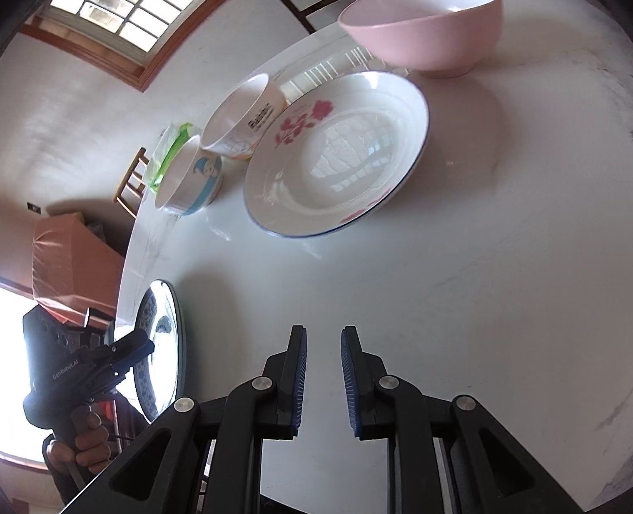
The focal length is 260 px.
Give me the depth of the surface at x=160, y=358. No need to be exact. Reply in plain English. Looking through the camera, the surface at x=160, y=358 is about 0.30 m away.
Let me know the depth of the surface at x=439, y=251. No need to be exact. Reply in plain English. Along the camera's viewing axis, the surface at x=439, y=251 is 0.14 m out.
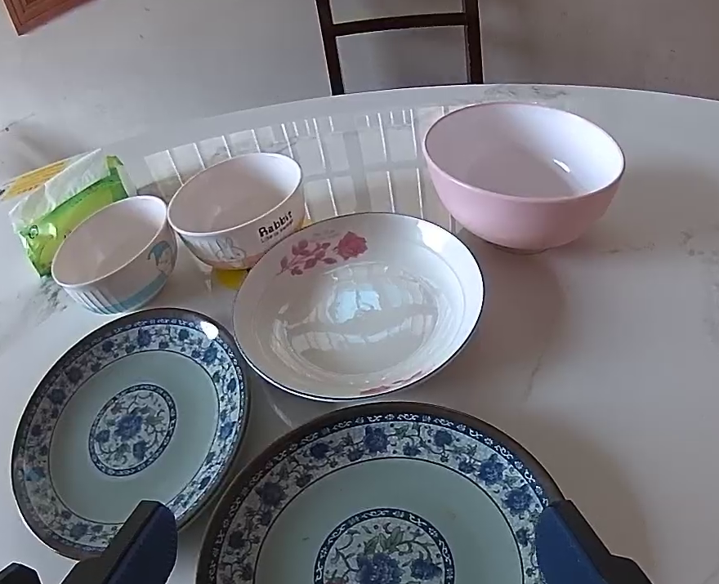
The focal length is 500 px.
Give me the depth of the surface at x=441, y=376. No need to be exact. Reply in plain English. Looking through the camera, the surface at x=441, y=376 is about 0.31 m away.
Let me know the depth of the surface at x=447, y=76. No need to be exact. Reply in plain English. Along the camera's viewing axis, the surface at x=447, y=76 is 1.16 m out.
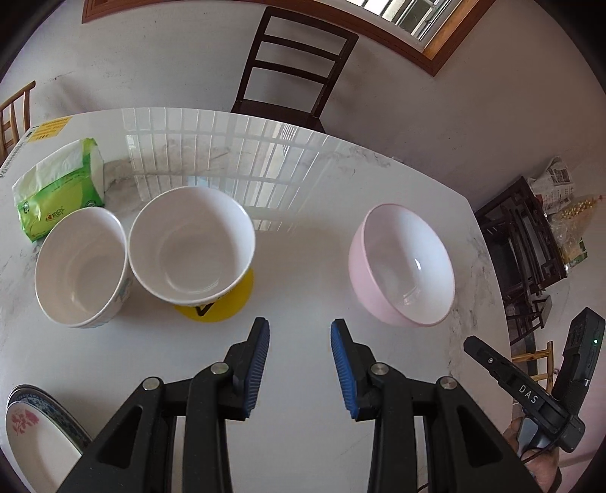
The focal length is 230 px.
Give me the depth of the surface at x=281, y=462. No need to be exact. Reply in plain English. Looking through the camera, the surface at x=281, y=462 is about 0.16 m away.
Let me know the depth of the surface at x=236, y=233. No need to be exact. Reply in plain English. Along the camera's viewing axis, the surface at x=236, y=233 is 0.24 m out.
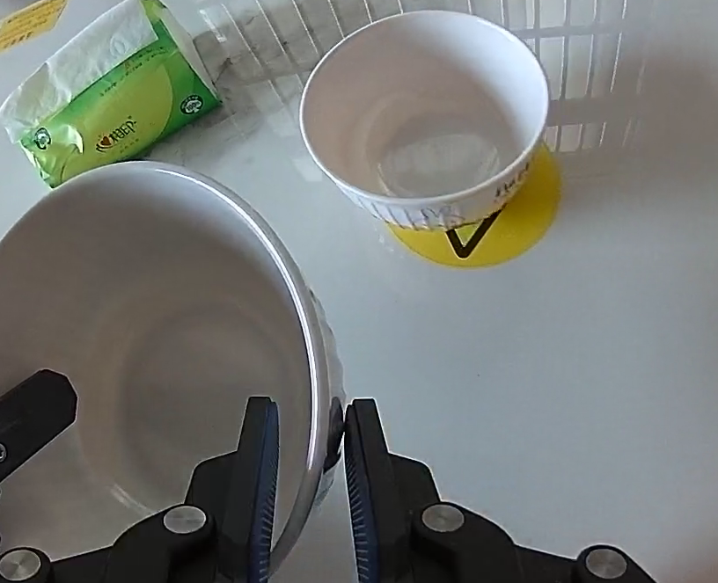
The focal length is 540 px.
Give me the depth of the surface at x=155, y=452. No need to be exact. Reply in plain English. Looking through the camera, the surface at x=155, y=452 is about 0.16 m away.
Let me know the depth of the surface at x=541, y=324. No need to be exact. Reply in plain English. Along the camera's viewing axis, the surface at x=541, y=324 is 0.24 m out.
